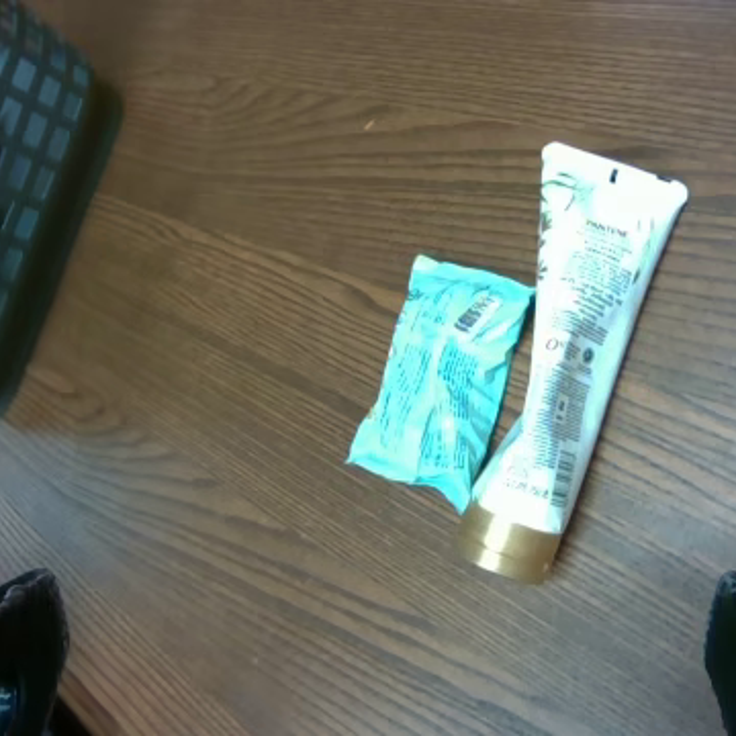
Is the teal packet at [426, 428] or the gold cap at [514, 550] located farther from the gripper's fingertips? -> the teal packet
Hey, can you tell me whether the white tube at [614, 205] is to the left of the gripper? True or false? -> false
